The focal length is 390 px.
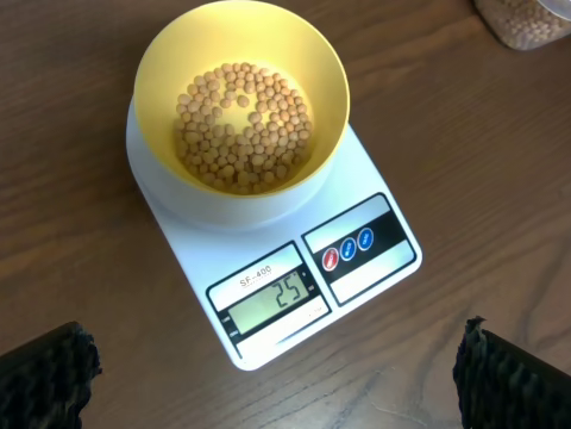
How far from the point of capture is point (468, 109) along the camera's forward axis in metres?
0.32

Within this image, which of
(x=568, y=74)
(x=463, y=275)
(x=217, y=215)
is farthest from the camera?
(x=568, y=74)

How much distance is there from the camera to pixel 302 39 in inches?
9.16

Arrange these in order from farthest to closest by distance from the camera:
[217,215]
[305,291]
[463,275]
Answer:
[463,275], [305,291], [217,215]

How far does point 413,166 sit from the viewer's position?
306mm

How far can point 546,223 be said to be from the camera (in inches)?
12.16

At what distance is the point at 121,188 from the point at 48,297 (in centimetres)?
8.8

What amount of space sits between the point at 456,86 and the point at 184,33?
0.23 meters

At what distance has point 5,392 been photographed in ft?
0.22

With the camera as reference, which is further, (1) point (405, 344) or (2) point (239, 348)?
(1) point (405, 344)

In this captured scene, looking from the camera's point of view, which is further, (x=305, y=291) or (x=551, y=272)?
(x=551, y=272)

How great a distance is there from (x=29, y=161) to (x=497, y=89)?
1.234 feet

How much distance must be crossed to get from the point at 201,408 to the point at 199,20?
241 mm

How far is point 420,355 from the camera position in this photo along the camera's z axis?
27.7 cm

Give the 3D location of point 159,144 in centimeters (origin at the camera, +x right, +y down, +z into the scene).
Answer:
(-7.1, -3.9, 21.7)

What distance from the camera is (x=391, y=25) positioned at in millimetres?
330

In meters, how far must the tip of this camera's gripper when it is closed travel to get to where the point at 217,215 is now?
0.15

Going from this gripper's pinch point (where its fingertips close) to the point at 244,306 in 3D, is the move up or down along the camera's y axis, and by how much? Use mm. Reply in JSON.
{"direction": "down", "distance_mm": 26}

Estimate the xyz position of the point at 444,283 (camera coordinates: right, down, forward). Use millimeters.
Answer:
(118, 51, 289)

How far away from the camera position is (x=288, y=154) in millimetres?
247

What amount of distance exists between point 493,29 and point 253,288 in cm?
30.3

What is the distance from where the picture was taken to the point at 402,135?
31.0cm

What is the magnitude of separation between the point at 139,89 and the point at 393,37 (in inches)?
8.87

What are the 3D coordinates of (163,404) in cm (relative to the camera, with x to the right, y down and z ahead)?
(-8.0, 12.5, 25.1)

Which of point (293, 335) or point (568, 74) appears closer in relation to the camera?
point (293, 335)

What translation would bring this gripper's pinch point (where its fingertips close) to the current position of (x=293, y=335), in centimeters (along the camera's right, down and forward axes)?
(0.8, 4.6, 15.9)

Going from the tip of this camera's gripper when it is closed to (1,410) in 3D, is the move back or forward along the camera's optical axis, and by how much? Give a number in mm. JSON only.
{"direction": "back", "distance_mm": 29}
